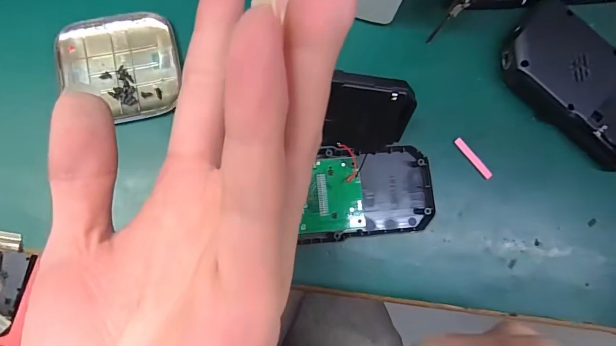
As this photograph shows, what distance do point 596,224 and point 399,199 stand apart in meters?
0.13

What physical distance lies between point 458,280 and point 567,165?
0.11 metres

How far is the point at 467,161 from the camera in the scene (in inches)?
9.84

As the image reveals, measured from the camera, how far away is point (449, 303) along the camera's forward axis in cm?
23.8

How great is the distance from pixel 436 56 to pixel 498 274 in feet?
0.48

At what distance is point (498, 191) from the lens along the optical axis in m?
0.25

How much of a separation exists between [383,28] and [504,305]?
19.5 cm

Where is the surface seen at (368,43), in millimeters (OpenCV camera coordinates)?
(41, -88, 254)

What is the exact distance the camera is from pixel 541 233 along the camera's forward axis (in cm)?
24.9

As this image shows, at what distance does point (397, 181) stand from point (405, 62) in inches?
3.26

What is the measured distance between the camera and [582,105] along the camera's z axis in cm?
23.8

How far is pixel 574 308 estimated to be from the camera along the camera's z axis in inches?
9.73

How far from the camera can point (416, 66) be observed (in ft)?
0.84

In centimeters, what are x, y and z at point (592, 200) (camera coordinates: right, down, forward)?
(18.6, 1.8, 25.2)

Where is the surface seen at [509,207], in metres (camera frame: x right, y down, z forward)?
(0.130, 0.022, 0.249)

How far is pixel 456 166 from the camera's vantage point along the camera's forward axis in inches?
9.78

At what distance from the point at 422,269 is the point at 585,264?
10.3 cm

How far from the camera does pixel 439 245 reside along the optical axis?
0.793 feet
